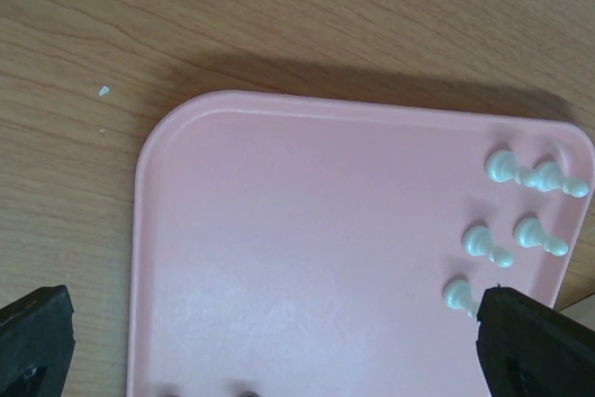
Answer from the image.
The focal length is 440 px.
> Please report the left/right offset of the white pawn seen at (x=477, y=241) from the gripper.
Right by 100 millimeters.
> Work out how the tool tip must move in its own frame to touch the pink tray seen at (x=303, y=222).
Right by 12 millimeters, down by 36 millimeters, forward by 92 millimeters.
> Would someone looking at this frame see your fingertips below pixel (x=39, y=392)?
No.
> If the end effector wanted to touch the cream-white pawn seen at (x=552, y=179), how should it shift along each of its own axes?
Right by 138 millimeters, down by 30 millimeters, forward by 121 millimeters.
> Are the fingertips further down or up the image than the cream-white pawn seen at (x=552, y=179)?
Down.
